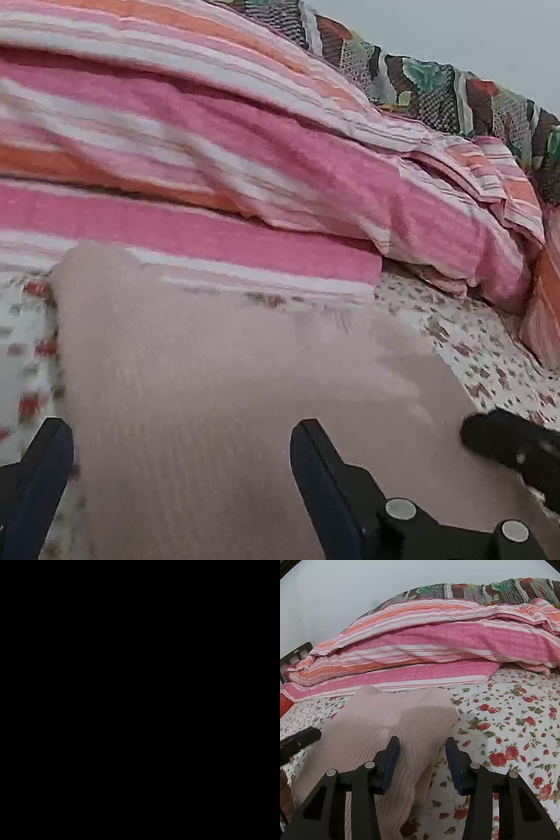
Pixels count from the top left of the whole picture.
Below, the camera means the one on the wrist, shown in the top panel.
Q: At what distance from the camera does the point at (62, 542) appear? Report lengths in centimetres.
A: approx. 11.8 centimetres
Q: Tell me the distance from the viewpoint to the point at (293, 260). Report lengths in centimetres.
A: approx. 39.5 centimetres
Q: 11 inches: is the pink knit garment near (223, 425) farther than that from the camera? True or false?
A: false
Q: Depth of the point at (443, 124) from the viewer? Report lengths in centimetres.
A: approx. 57.2 centimetres
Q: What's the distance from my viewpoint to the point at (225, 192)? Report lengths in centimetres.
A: approx. 37.5 centimetres
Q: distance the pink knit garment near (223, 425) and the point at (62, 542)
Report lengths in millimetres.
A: approx. 78 millimetres
